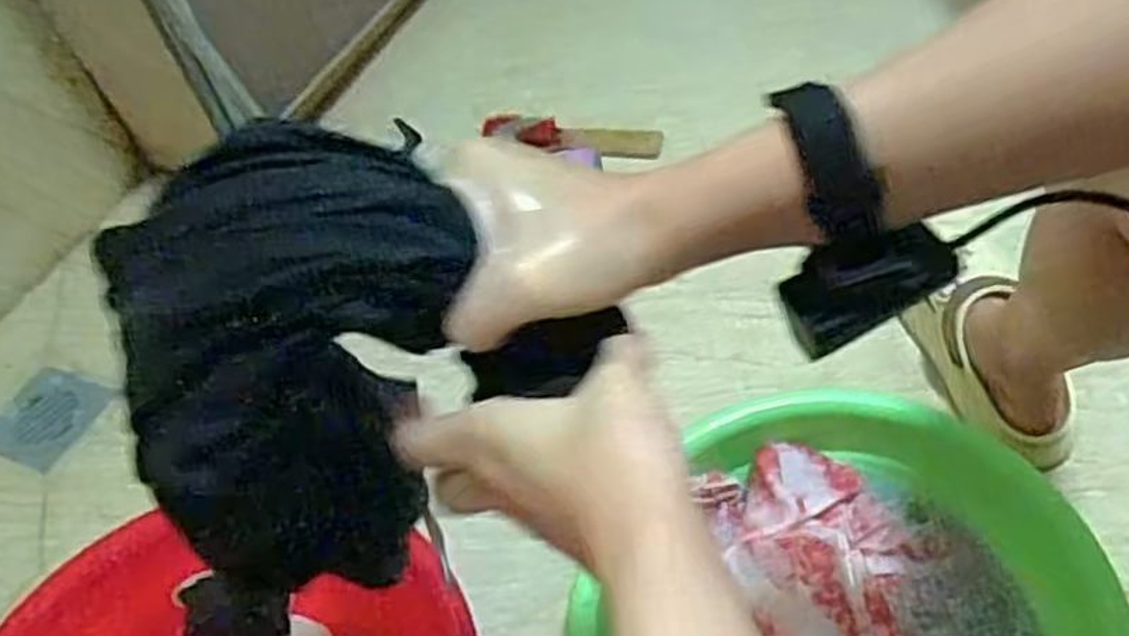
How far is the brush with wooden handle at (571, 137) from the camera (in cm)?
110.7
